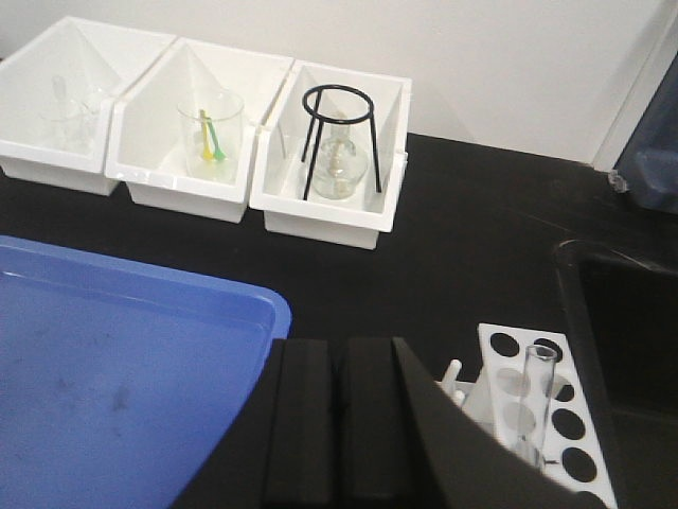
Is the distance from the camera to the surface at (618, 91) greater than the distance to the surface at (42, 172)? Reply YES or NO. YES
How distant is the surface at (645, 262) from the surface at (51, 472) in meters? No need to be exact. Roughly 0.65 m in a straight line.
Say the depth of the surface at (578, 122). Use meters. No need to be exact. Roughly 0.75 m from the viewpoint.
For the log: distance between the surface at (211, 136) and the surface at (578, 122) in meters? No need to be exact. ~0.51 m
Measured from the camera, is the surface at (51, 472) farther than the surface at (211, 136)? Reply YES or NO. NO
